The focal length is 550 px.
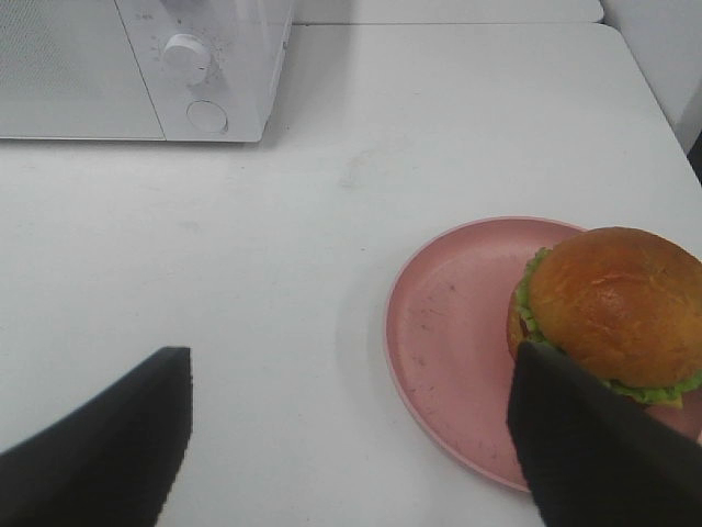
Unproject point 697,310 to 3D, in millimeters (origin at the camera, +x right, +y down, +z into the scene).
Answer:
(179, 35, 286)

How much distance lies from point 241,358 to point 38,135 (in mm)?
322

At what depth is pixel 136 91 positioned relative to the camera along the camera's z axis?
0.487 meters

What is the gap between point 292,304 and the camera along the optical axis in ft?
1.383

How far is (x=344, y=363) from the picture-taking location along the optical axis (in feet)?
1.273

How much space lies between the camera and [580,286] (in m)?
0.311

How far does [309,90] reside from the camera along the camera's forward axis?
1.968 feet

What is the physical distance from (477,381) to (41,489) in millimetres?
332

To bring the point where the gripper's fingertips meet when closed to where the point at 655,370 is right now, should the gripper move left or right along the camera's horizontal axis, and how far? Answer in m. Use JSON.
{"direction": "right", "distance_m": 0.160}

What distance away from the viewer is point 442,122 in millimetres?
557

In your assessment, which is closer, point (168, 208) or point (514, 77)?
point (168, 208)

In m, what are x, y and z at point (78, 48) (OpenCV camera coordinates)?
(-0.226, -0.160, 0.459)

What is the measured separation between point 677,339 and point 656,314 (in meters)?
0.016

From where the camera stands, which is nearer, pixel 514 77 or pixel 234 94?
pixel 234 94

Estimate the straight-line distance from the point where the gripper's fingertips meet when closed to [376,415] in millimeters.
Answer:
258

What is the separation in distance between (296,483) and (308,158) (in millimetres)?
298

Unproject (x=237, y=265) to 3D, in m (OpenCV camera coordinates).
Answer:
(-0.093, 0.019, 0.448)

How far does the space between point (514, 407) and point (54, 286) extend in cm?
42.3

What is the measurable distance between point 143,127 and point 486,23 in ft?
1.394

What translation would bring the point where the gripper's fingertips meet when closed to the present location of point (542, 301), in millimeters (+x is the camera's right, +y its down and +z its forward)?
(113, 4, 205)

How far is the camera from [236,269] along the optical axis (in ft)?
1.462

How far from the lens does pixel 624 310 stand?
0.296 meters

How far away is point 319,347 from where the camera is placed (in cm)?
39.8

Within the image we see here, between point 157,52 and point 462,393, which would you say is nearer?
point 462,393

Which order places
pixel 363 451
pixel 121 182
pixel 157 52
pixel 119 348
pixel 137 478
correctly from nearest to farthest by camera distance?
pixel 137 478
pixel 363 451
pixel 119 348
pixel 157 52
pixel 121 182

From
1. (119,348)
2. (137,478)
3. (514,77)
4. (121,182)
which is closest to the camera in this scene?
(137,478)

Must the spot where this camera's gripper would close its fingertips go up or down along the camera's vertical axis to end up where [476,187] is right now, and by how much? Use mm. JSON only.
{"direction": "up", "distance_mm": 81}
